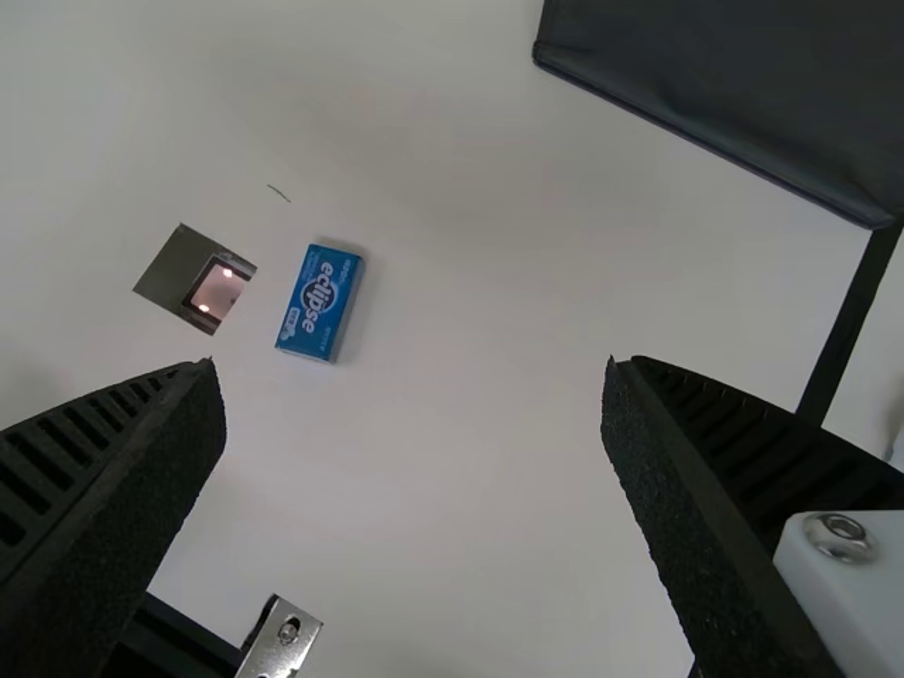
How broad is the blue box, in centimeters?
4

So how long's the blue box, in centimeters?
8

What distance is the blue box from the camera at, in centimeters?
37

